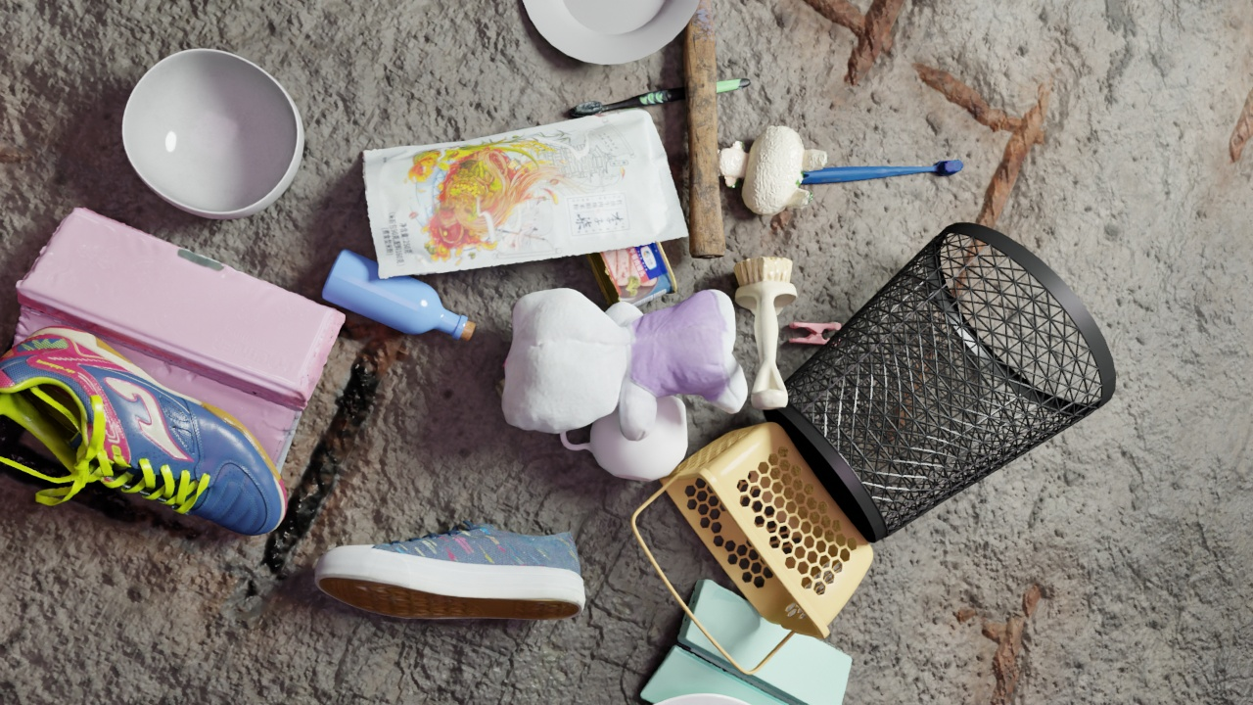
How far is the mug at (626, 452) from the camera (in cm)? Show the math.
Edge pixels: (564, 447), (686, 408)
True size ≈ 11.8 cm
Size in pixels = √((686 − 564)² + (447 − 408)²) = 128 px
Focal length ≈ 900 px
Distance = focal length × true size ÷ size in pixels = 900 × 11.8 ÷ 128 = 83.0 cm
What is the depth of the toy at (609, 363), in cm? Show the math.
Edge pixels: (503, 366), (742, 368)
True size ≈ 20.3 cm
Size in pixels = √((742 − 503)² + (368 − 366)²) = 239 px
Distance = focal length × true size ÷ size in pixels = 900 × 20.3 ÷ 239 = 76.4 cm
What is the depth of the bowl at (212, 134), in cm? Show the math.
Edge pixels: (122, 133), (304, 134)
True size ≈ 15.1 cm
Size in pixels = √((304 − 122)² + (134 − 133)²) = 182 px
Distance = focal length × true size ÷ size in pixels = 900 × 15.1 ÷ 182 = 74.7 cm
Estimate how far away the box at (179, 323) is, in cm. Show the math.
Edge pixels: (16, 281), (307, 403)
True size ≈ 25.9 cm
Size in pixels = √((307 − 16)² + (403 − 281)²) = 316 px
Distance = focal length × true size ÷ size in pixels = 900 × 25.9 ÷ 316 = 73.8 cm
